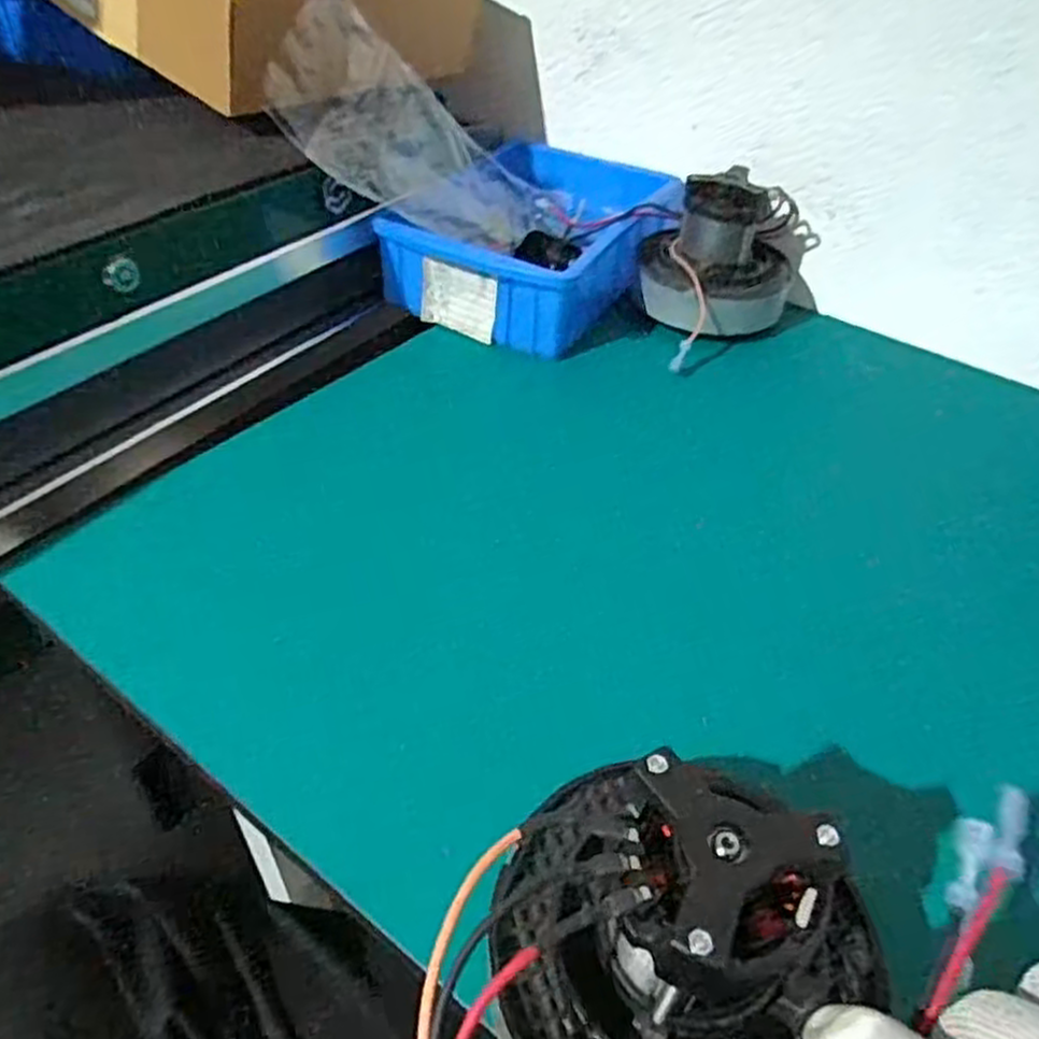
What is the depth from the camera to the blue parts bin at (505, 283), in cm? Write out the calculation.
Edges: (374, 225), (671, 225)
Actual size across the view ≈ 25.9 cm
Apparent size = 671 − 374 = 297 px
Focal length ≈ 800 px
Distance from the camera = focal length × actual size / apparent size = 800 × 25.9 / 297 = 69.8 cm
